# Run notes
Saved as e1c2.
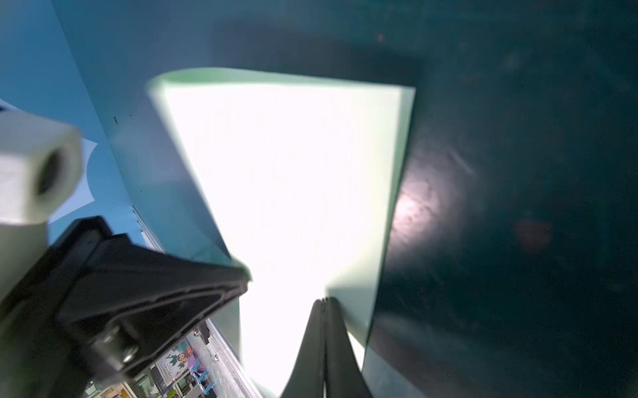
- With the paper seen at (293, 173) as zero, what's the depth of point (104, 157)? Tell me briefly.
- 43 cm, approximately.
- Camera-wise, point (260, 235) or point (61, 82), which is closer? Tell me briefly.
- The closer one is point (260, 235).
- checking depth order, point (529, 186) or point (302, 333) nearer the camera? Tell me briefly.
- Point (529, 186), it seems.
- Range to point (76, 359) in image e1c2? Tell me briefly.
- Roughly 11 cm from the viewpoint.
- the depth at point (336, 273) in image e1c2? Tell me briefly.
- About 8 cm.
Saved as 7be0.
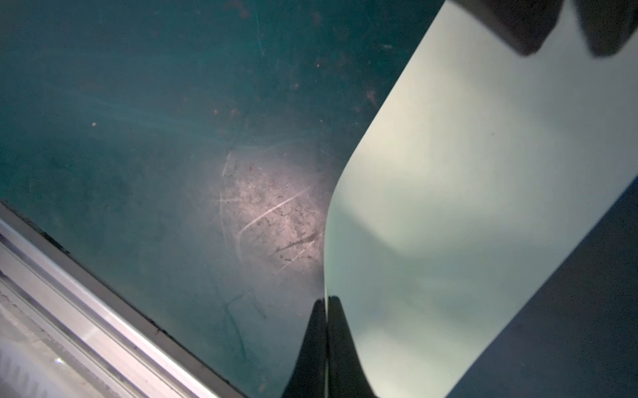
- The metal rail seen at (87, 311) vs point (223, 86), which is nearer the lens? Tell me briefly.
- Point (223, 86) is closest.
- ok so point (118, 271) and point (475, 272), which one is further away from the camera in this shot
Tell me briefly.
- Point (118, 271) is the farther one.
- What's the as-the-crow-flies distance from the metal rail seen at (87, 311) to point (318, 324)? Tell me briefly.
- Best guess: 21 cm.
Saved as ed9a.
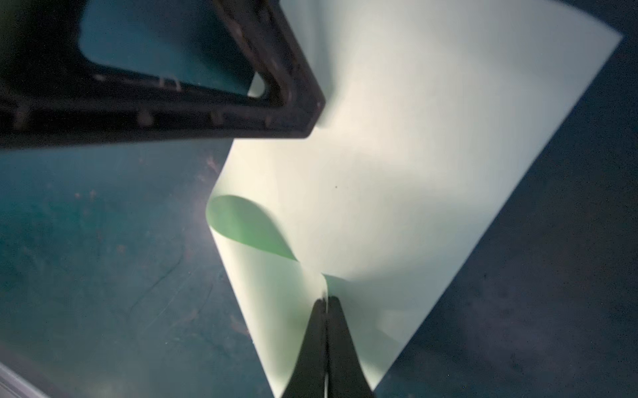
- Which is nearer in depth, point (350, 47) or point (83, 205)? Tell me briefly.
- Point (350, 47), by the look of it.
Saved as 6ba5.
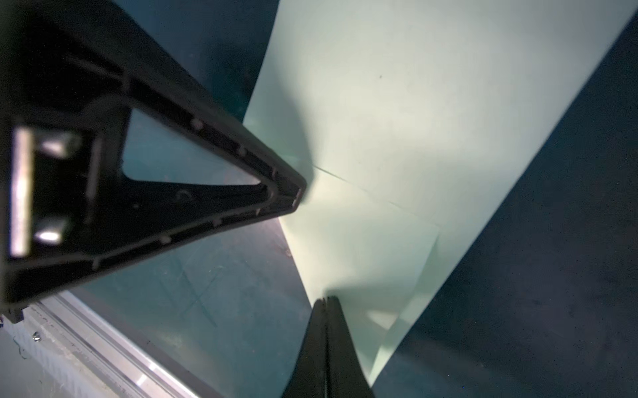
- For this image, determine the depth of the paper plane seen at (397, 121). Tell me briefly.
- The camera is 8 cm from the paper plane seen at (397, 121).
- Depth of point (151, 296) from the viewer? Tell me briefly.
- The camera is 16 cm from point (151, 296).
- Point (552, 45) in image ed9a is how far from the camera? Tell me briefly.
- Maybe 7 cm.
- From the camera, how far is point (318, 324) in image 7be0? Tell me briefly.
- Close to 8 cm.
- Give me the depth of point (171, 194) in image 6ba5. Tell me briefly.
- Around 7 cm.
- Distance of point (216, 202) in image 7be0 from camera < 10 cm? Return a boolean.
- false
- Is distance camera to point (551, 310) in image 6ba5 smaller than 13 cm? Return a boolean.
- true
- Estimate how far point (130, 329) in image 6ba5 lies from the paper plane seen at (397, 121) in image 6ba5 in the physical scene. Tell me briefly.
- About 24 cm apart.
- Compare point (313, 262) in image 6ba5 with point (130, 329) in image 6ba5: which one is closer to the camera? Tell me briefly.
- Point (313, 262) in image 6ba5, it seems.
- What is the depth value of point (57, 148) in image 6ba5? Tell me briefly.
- Depth: 5 cm.
